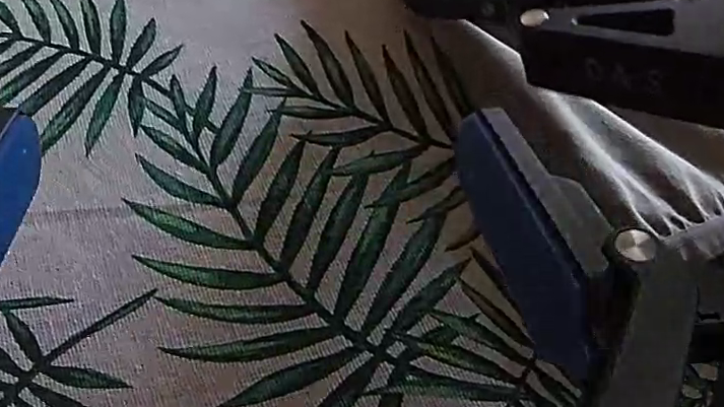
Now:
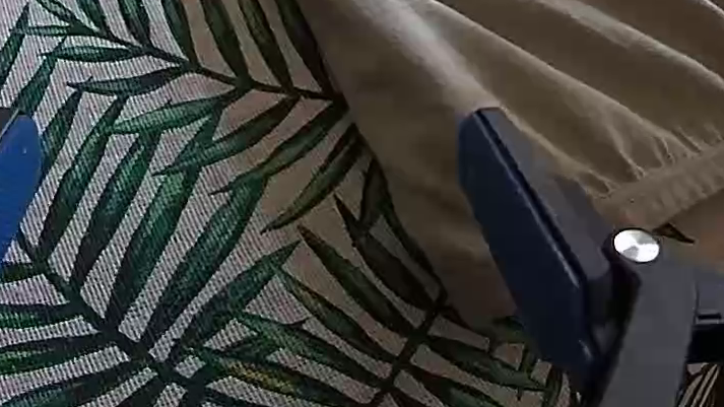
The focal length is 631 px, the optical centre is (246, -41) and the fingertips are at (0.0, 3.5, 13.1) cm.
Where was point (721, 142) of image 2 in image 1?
out of view
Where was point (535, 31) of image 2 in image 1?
[633, 107]
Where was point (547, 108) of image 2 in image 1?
[641, 166]
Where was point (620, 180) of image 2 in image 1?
[692, 221]
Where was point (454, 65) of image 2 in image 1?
[584, 133]
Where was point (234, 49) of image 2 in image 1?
[416, 114]
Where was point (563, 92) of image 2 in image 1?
[653, 155]
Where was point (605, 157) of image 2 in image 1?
[682, 204]
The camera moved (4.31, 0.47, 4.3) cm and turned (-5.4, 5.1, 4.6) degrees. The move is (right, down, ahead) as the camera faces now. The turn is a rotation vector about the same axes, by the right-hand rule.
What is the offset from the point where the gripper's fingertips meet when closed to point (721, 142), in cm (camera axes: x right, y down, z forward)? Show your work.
Same point in image 1: out of view, so can't triangulate
Depth ≈ 13.6 cm
Right of the camera ≈ 13.6 cm
Down from the camera ≈ 5.2 cm
From the fingertips = (right, down, depth) - fingertips = (13.6, 5.2, 13.6) - (0.0, 3.5, 13.1) = (13.6, 1.7, 0.5) cm
Is that point where the fingertips would close? no
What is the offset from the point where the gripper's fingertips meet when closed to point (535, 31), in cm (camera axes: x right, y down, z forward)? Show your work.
Same point in image 1: (633, 107)
Lens distortion: too large to triangulate
Depth ≈ 15.8 cm
Right of the camera ≈ 7.9 cm
Down from the camera ≈ 2.0 cm
From the fingertips = (right, down, depth) - fingertips = (7.9, 2.0, 15.8) - (0.0, 3.5, 13.1) = (7.9, -1.5, 2.7) cm
Is that point where the fingertips would close? no
